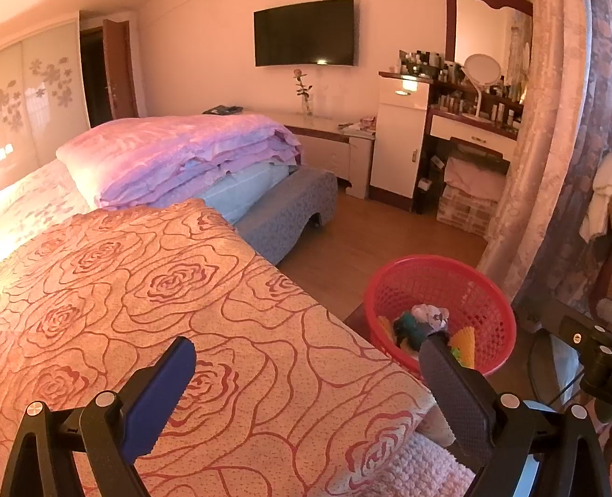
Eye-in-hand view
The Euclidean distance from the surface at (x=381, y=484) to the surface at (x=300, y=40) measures 237.5 cm.
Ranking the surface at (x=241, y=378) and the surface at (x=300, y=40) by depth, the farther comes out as the surface at (x=300, y=40).
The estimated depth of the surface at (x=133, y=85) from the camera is 324.6 cm.
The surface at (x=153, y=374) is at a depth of 7.7 cm.
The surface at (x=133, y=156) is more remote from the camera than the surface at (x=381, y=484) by 58.5 cm.
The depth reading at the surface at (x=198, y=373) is 20.0 cm.
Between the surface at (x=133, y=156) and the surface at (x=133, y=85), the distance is 389.4 cm.
